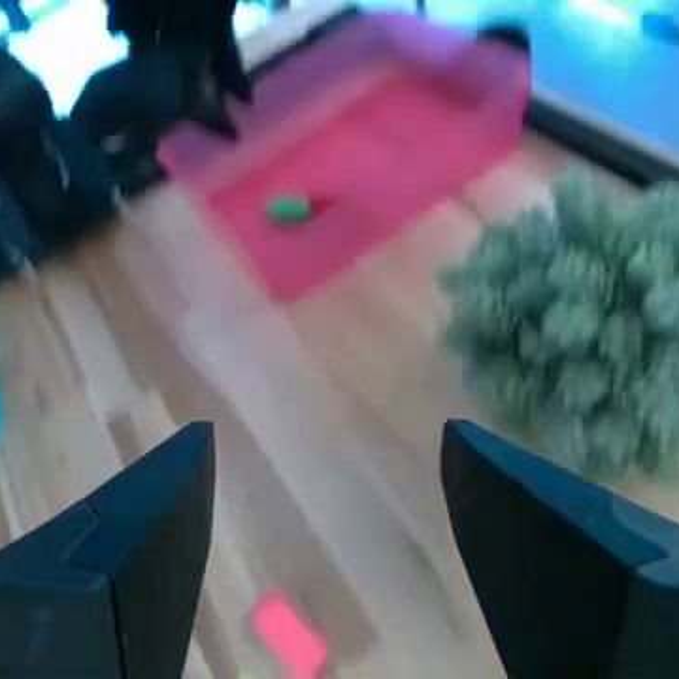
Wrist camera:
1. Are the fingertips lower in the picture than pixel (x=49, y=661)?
no
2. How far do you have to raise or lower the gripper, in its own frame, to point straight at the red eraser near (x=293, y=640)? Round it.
down by 20 centimeters
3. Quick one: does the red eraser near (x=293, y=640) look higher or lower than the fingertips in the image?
lower
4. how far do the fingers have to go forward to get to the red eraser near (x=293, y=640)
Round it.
about 15 centimeters
